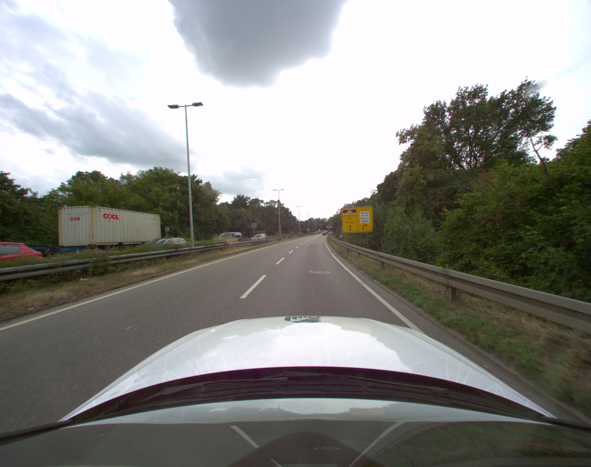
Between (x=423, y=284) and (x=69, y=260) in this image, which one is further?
(x=69, y=260)

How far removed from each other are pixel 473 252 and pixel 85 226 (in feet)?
70.1

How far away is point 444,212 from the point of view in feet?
35.1

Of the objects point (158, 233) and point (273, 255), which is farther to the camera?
point (158, 233)

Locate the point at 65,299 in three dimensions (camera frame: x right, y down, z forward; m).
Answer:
(-5.22, 1.49, 4.93)

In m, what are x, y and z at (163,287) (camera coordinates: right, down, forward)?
(-3.98, 1.60, 6.47)

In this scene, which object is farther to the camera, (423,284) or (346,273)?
(346,273)

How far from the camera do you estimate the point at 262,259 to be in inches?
523

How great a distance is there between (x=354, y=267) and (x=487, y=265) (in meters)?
4.63

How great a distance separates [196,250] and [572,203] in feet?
54.1

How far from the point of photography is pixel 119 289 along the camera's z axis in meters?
6.17

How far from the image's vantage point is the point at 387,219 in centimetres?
1704

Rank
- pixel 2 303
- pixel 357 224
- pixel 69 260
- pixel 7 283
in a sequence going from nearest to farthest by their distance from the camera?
1. pixel 2 303
2. pixel 7 283
3. pixel 69 260
4. pixel 357 224

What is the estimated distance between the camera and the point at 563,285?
546 centimetres

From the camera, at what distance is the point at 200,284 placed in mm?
6801

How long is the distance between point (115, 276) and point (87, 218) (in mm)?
10113

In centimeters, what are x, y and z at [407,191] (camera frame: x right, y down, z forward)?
(1103, -412, 2266)

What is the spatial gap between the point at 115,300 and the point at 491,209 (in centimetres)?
1122

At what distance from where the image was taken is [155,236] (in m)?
19.8

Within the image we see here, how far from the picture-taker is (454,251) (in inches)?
366

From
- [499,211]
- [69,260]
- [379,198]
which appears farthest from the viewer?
[379,198]

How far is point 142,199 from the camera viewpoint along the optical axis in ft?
120

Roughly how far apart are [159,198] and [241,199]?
1387 inches
